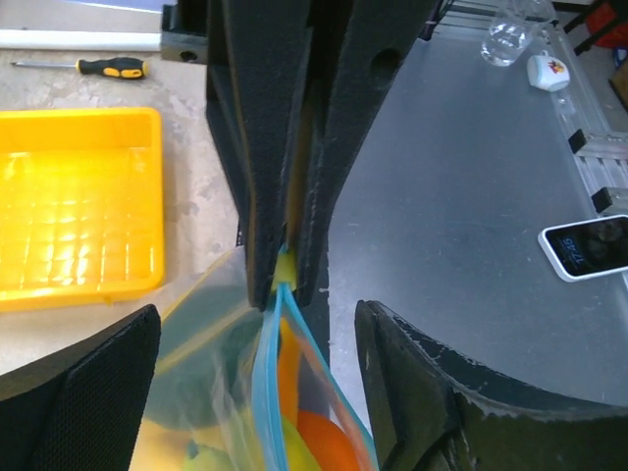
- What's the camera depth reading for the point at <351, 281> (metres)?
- Around 0.507 m.
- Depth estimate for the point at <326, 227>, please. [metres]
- That's 0.125 m.
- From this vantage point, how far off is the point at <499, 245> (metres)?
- The camera is 0.571 m from the point at <499, 245>.
